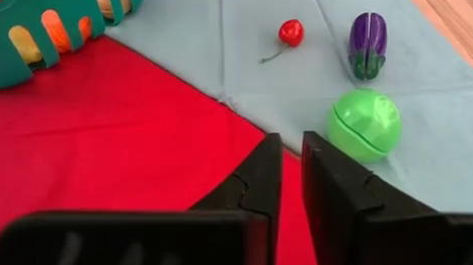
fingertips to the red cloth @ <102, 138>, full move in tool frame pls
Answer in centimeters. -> 12.7 to the left; 5.8 down; 11.8 forward
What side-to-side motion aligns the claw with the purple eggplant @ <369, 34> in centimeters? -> 8.5 to the right
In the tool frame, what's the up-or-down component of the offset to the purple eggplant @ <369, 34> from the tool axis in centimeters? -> 0.5 up
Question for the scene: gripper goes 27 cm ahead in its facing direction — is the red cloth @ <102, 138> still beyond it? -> No.
